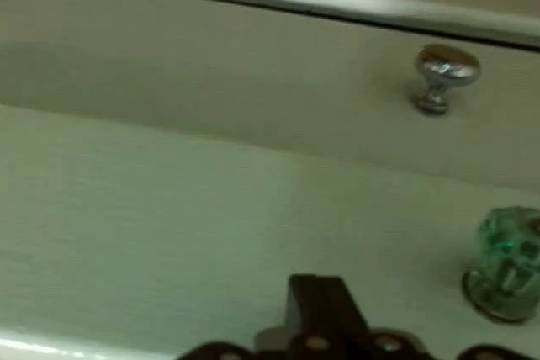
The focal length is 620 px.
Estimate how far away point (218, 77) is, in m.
0.31
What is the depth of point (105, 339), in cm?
16.4
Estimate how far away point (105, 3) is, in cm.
35.2
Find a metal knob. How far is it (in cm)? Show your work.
Pixel: (445, 73)
Endpoints: (446, 112), (447, 46)
Size in the image = √((447 − 446)² + (112 − 46)²) = 66 px
Actual size ≈ 3.1 cm
Distance = focal length × actual size ÷ size in the image = 620 × 3.1 ÷ 66 = 29.1 cm
